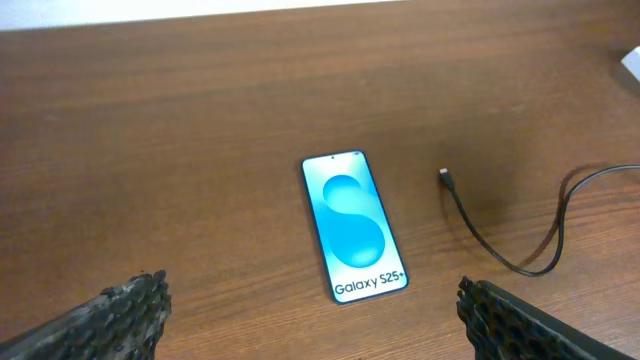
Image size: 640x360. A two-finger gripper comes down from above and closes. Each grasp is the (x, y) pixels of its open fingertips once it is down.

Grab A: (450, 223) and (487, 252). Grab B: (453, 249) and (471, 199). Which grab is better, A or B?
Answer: B

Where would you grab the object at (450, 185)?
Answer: [[450, 228], [472, 217]]

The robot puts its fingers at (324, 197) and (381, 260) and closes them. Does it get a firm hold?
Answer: No

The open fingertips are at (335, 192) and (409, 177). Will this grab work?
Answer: No

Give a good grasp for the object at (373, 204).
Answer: [[308, 229], [389, 213]]

